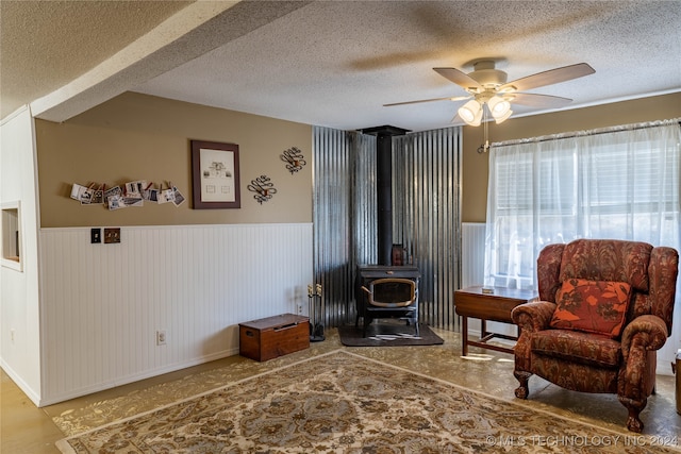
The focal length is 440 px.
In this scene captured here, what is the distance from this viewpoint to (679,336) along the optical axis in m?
3.63

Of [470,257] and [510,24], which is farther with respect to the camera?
[470,257]

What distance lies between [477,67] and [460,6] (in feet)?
2.87

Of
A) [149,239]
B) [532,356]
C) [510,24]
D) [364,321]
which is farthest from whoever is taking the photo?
[364,321]

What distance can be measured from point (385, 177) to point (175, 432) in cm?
338

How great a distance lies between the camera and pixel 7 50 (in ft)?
7.34

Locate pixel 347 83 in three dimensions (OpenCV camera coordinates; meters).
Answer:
(0.05, -1.09, 3.35)

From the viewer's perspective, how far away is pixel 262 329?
3.96m

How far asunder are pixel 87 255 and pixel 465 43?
9.84 ft

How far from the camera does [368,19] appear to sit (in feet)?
7.29

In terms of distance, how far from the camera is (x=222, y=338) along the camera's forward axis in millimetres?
4133

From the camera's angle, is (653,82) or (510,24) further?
(653,82)

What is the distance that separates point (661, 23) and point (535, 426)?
238cm

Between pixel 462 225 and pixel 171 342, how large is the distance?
10.5ft

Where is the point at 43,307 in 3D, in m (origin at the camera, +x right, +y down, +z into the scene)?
(-2.08, 0.56, 3.07)

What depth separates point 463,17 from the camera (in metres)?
2.22

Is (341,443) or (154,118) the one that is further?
(154,118)

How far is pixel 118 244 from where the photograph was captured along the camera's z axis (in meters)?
3.44

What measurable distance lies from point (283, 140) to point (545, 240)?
2816mm

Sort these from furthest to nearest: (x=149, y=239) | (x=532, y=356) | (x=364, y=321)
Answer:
1. (x=364, y=321)
2. (x=149, y=239)
3. (x=532, y=356)

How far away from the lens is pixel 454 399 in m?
3.11

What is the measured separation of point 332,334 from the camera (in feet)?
16.0

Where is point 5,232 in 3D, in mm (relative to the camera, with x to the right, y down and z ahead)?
(-2869, 46, 3775)
